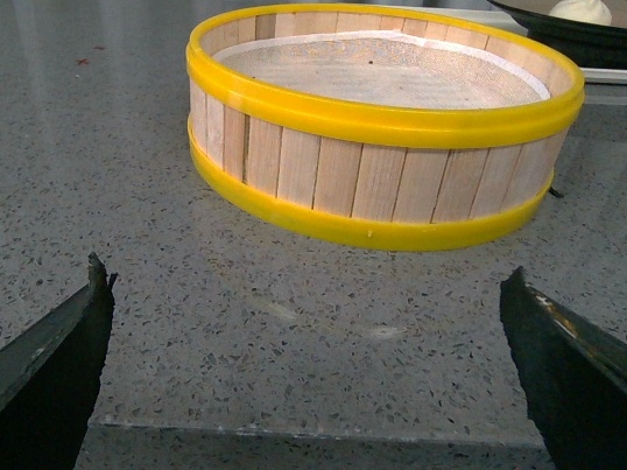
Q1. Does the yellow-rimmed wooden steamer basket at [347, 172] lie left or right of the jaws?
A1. Right

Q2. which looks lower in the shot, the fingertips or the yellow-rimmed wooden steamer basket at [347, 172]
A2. The fingertips

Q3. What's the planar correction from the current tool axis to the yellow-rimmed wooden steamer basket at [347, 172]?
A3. Right: 2.8 cm, down: 2.0 cm

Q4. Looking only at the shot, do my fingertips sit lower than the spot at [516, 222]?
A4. Yes

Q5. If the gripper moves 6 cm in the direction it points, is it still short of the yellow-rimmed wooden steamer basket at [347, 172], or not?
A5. Yes

